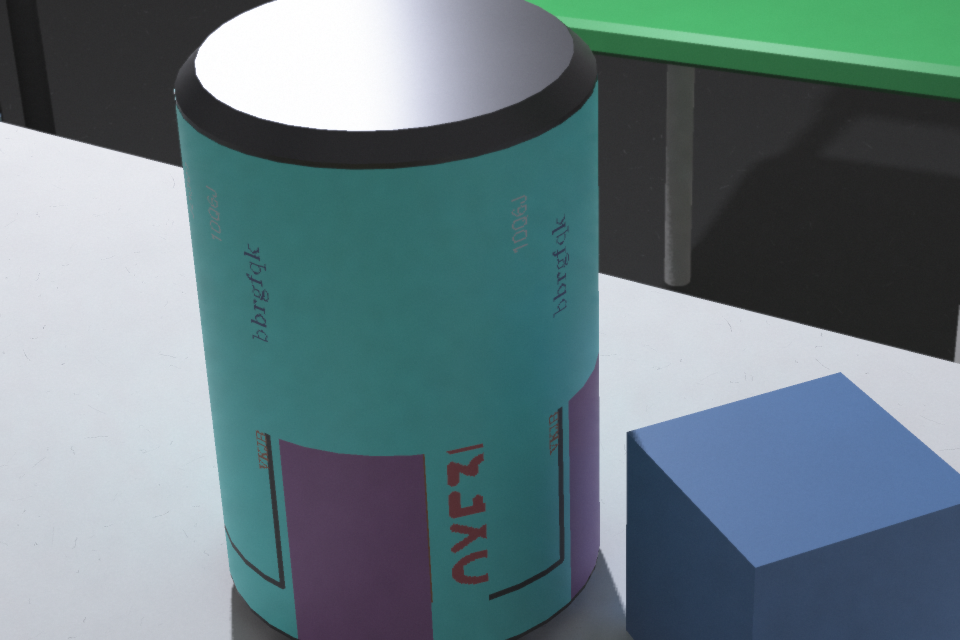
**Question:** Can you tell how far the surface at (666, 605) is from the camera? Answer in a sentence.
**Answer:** The distance between the lens and the surface at (666, 605) is 37.5 cm.

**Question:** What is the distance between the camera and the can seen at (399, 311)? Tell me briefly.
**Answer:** The depth of the can seen at (399, 311) is 34.6 cm.

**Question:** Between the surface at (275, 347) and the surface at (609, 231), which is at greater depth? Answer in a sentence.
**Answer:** Of the pair the surface at (275, 347) and the surface at (609, 231), the one farther out is the surface at (609, 231).

